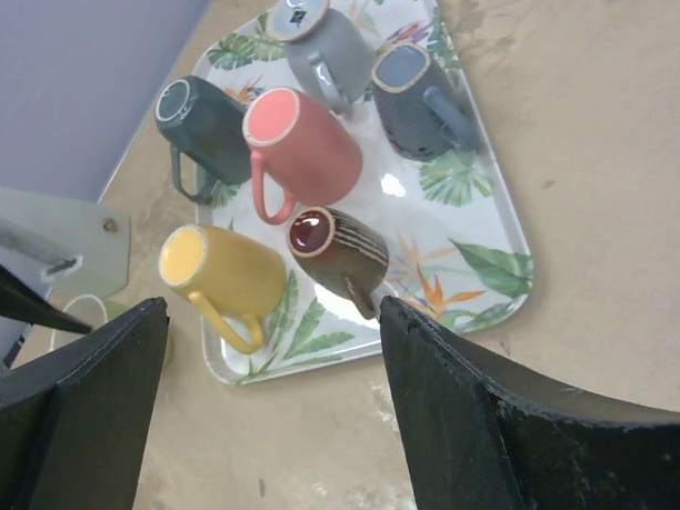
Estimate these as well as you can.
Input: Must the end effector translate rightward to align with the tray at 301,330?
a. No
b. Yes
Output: b. Yes
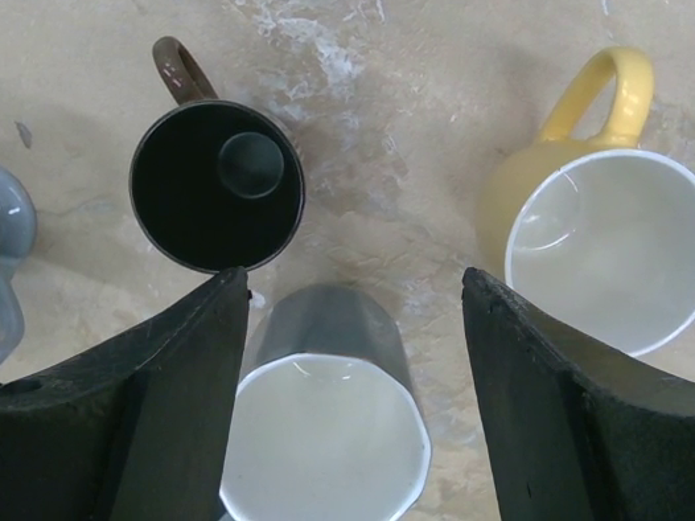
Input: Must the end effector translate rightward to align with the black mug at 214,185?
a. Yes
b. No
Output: b. No
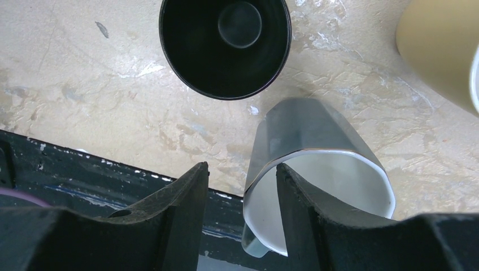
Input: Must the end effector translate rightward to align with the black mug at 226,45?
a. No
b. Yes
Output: a. No
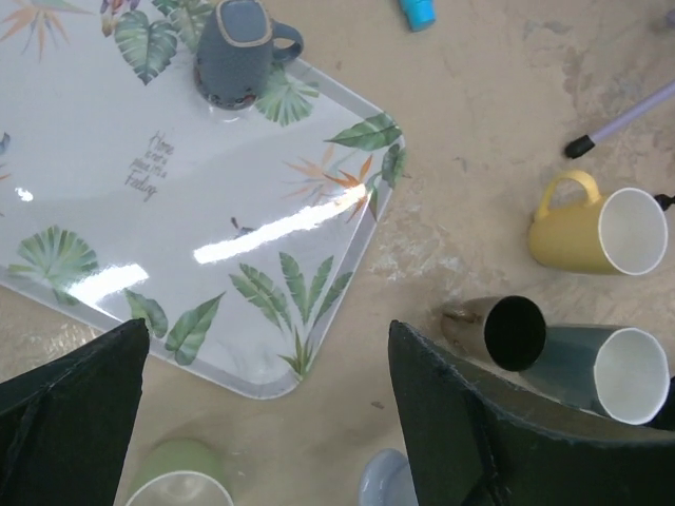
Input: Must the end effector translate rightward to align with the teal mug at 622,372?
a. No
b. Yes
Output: b. Yes
